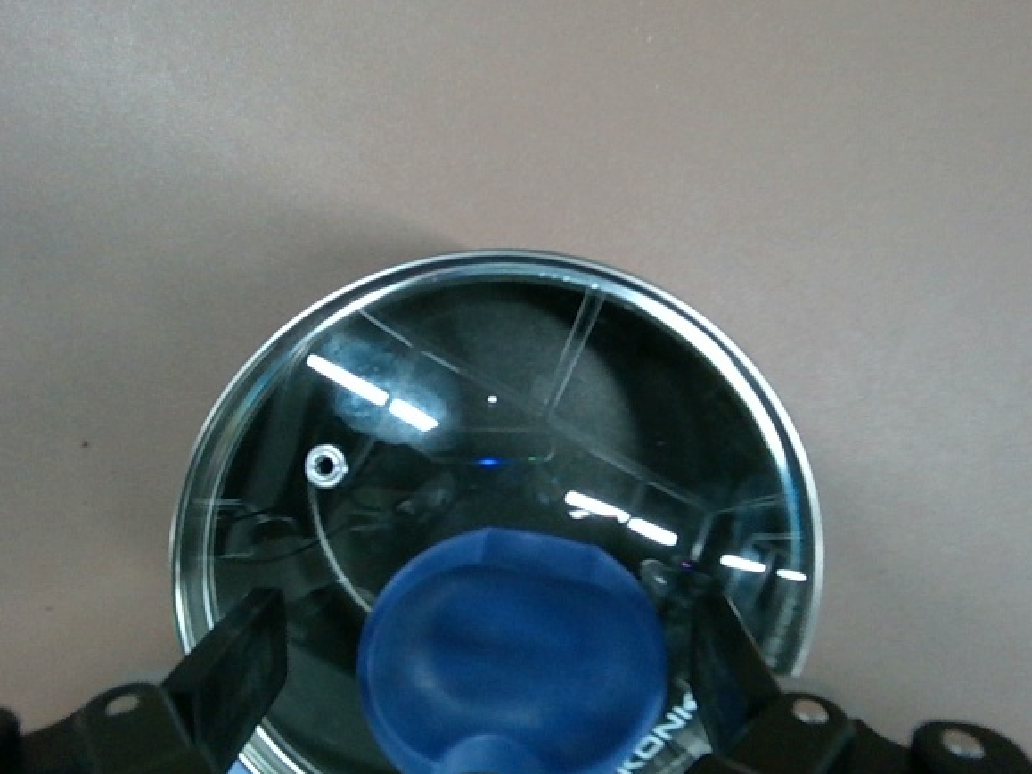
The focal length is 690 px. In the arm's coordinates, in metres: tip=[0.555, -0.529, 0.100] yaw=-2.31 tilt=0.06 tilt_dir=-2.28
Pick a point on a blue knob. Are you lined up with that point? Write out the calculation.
Blue knob: at (508, 650)
Going straight down, the gripper lands at: (489, 634)
Error right in the picture ~ 0.004 m
Error up in the picture ~ 0.012 m (measured parallel to the ground, though from here the point appears below the landing spot)
Picture right, in the arm's axes = (cos(yaw), sin(yaw)) = (cos(-2.31), sin(-2.31)) = (-0.674, -0.739)
Picture up, in the arm's axes = (-sin(yaw), cos(yaw)) = (0.739, -0.674)
Move = error right * picture right + error up * picture up = 0.004 * (-0.674, -0.739) + 0.012 * (0.739, -0.674) = (0.006, -0.011) m
Goal = tip + move = (0.555, -0.529) + (0.006, -0.011) = (0.561, -0.540) m
Distance to move = sqrt(0.006**2 + (-0.011)**2) = 0.013 m
Lined up (within 0.02 m)? 0.013 < 0.02, so yes
